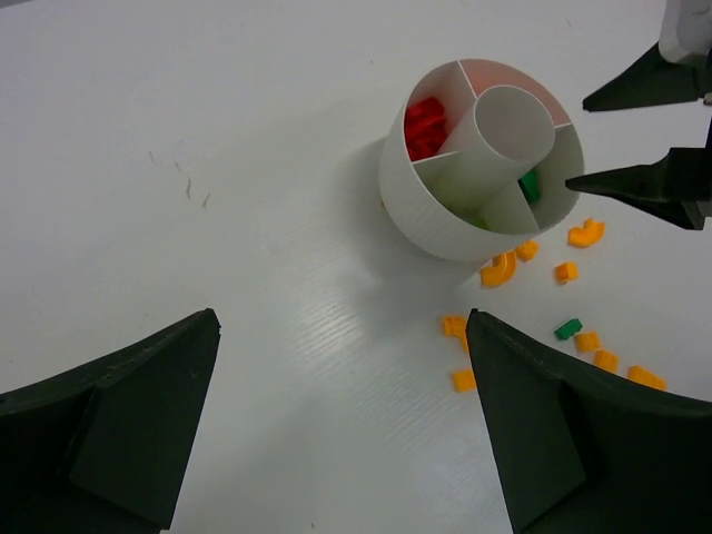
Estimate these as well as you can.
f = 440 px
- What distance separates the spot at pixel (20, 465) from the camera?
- 65 mm, roughly.
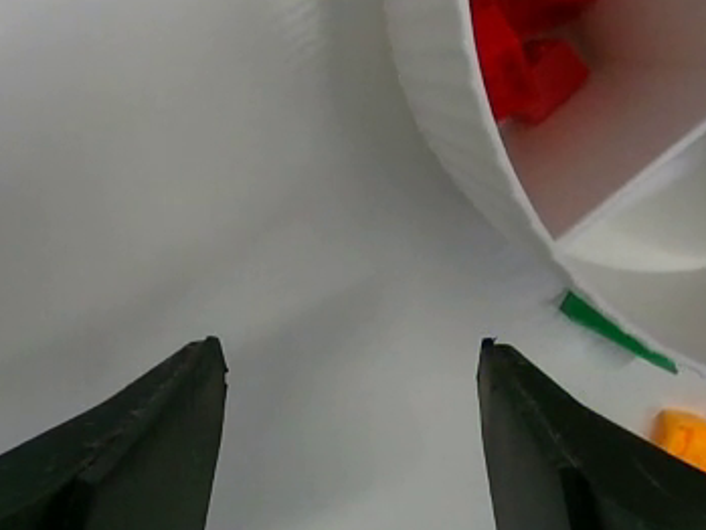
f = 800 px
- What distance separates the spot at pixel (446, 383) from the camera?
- 226 mm, roughly.
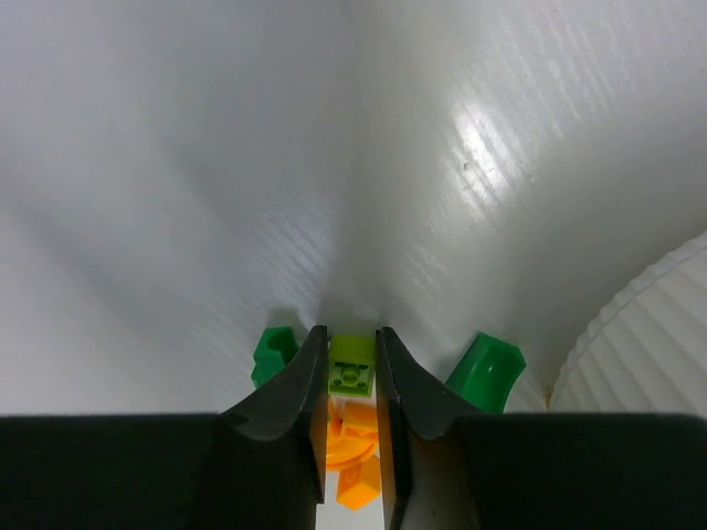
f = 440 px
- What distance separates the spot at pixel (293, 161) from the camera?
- 125 mm, roughly.
